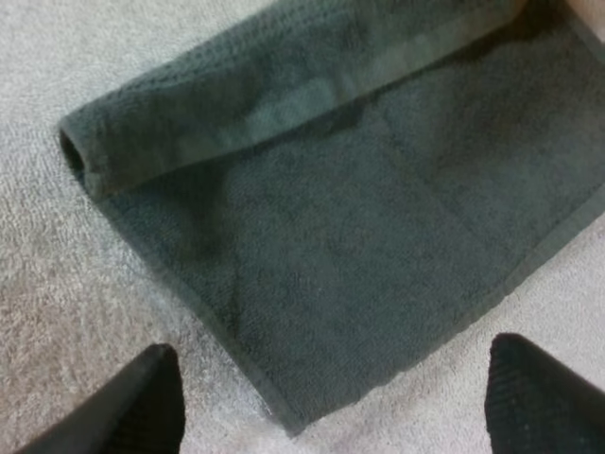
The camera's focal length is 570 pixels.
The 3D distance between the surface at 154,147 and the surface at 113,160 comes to twenty millimetres.
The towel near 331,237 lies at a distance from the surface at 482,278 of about ninety millimetres.
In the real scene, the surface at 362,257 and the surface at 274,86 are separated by one hundred three millimetres, point to point.
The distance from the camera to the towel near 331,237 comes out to three hundred eleven millimetres.
